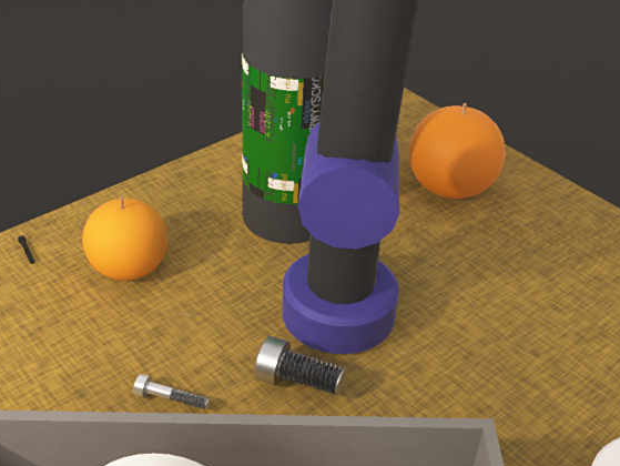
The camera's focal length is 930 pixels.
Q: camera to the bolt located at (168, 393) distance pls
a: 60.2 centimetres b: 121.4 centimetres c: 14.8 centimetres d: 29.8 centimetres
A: a
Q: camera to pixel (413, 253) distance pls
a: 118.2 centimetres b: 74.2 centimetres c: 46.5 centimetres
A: b
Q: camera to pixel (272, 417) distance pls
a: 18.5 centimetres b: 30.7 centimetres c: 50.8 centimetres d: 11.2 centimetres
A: c
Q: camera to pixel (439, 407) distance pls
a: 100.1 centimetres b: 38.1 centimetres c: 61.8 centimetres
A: c
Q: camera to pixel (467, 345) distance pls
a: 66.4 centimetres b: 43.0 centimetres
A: a
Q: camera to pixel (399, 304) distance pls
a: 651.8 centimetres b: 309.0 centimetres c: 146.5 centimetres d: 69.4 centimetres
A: d
